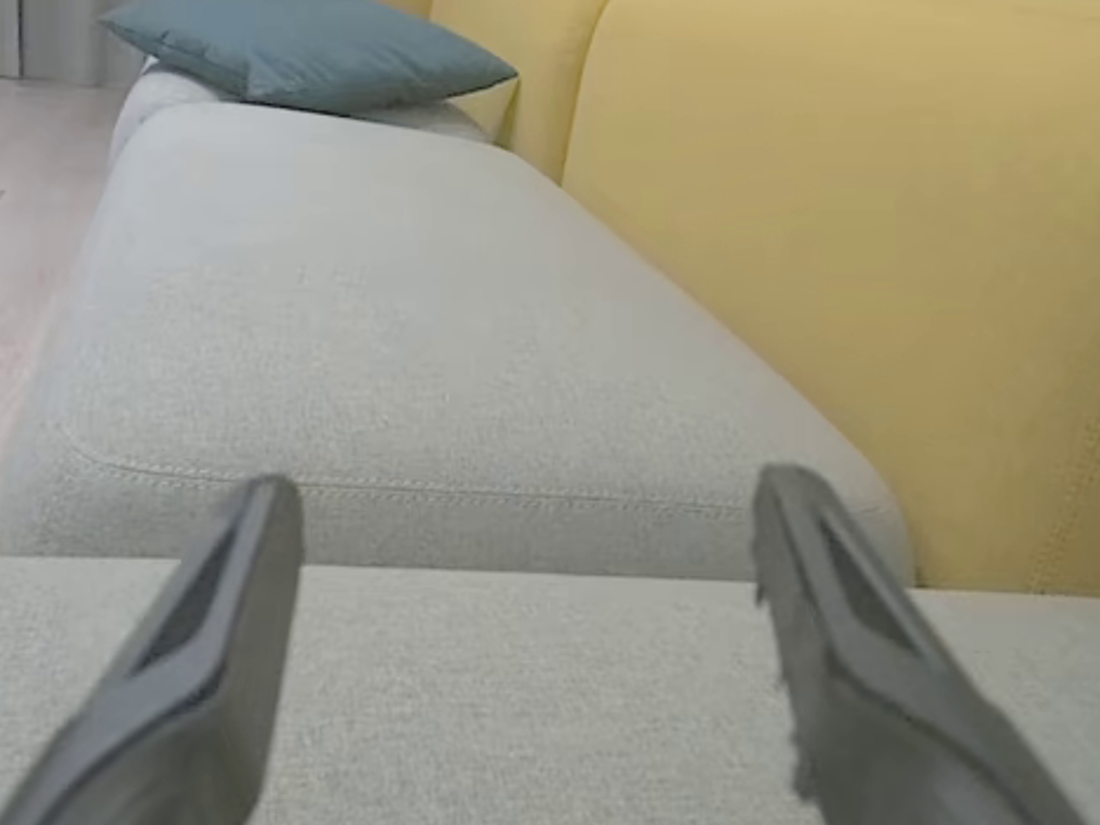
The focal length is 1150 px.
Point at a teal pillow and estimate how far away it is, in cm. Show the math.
Location: (316, 48)
Endpoints: (134, 46), (496, 57)
Size in the image = √((496 − 134)² + (57 − 46)²) = 362 px
Actual size ≈ 56.4 cm
Depth = focal length × actual size ÷ size in the image = 1150 × 56.4 ÷ 362 = 179.2 cm
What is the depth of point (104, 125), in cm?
300.8
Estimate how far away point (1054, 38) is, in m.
0.769
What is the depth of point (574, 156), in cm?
165.0
